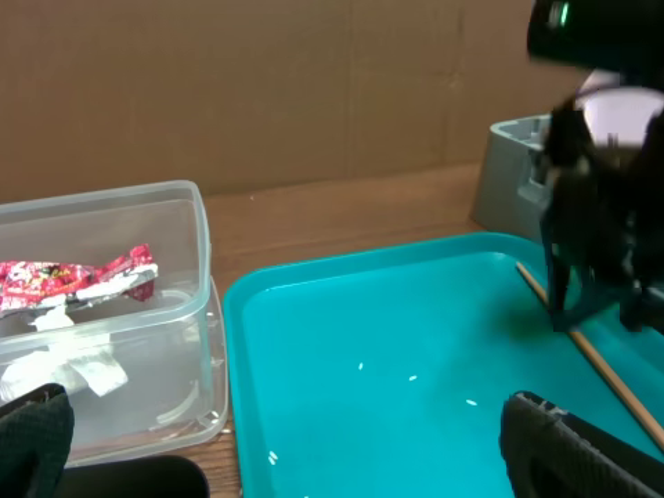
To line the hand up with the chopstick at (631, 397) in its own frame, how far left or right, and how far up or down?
21.7 cm to the right; 13.6 cm down
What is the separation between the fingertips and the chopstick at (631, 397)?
29.3 cm
